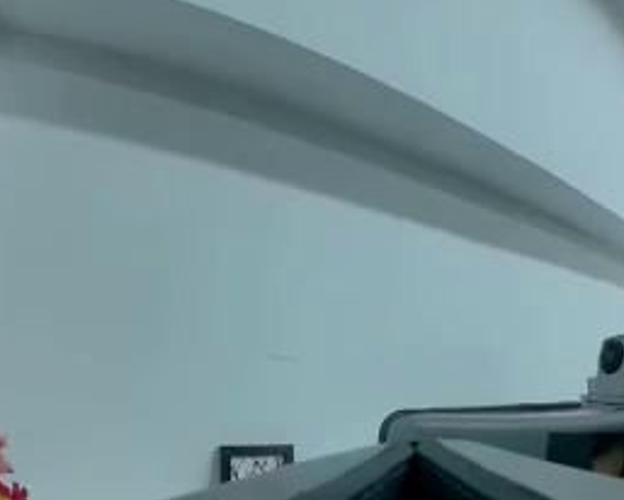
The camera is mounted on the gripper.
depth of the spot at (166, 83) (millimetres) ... 583
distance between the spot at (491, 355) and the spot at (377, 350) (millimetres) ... 303
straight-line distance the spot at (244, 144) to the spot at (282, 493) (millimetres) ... 598
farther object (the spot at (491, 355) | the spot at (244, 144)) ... spot at (491, 355)
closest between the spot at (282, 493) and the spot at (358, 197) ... spot at (282, 493)
